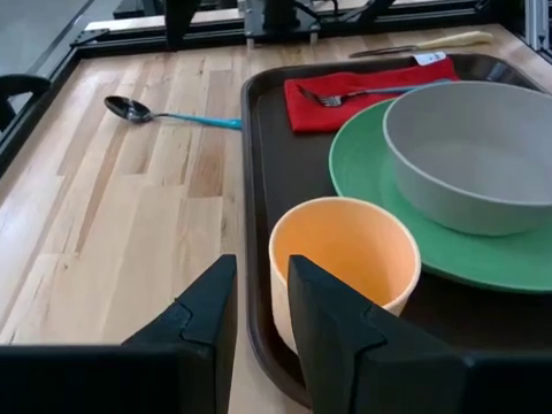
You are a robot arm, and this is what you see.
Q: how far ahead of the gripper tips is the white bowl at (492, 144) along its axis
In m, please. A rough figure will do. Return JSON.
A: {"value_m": 0.28}
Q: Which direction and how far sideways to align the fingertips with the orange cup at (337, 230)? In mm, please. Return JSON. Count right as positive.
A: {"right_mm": 62}
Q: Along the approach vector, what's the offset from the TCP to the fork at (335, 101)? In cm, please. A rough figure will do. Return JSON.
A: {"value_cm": 41}
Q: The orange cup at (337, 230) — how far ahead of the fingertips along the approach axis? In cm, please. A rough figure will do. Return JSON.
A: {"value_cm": 14}
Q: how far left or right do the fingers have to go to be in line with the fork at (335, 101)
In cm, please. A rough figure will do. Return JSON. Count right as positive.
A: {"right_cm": 12}
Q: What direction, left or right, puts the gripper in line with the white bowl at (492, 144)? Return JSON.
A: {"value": "right"}
